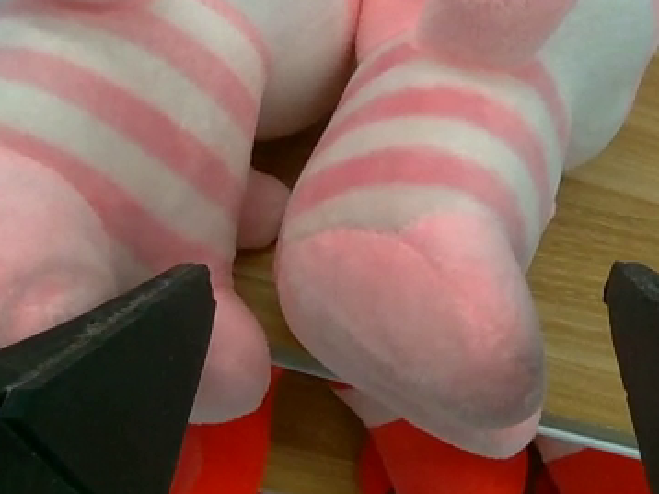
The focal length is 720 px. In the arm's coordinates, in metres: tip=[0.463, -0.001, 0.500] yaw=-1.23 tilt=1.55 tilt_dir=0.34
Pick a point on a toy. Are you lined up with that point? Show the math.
Toy: at (589, 491)
Where the gripper would land if lowered vertically: (409, 275)
Gap right in the picture ~ 0.121 m
Gap up in the picture ~ 0.009 m, ignoring height (the point only appears below the landing spot because of the viewpoint)
Picture right, in the arm's axes = (cos(yaw), sin(yaw)) = (cos(-1.23), sin(-1.23)) = (0.334, -0.942)
Picture up, in the arm's axes = (-sin(yaw), cos(yaw)) = (0.942, 0.334)
Move = gap right * picture right + gap up * picture up = 0.121 * (0.334, -0.942) + 0.009 * (0.942, 0.334) = (0.049, -0.111) m
Target = tip + move = (0.463, -0.001) + (0.049, -0.111) = (0.512, -0.112) m
Distance to move = sqrt(0.049**2 + (-0.111)**2) = 0.121 m
Lined up (within 0.02 m)? 0.121 >= 0.02, so no
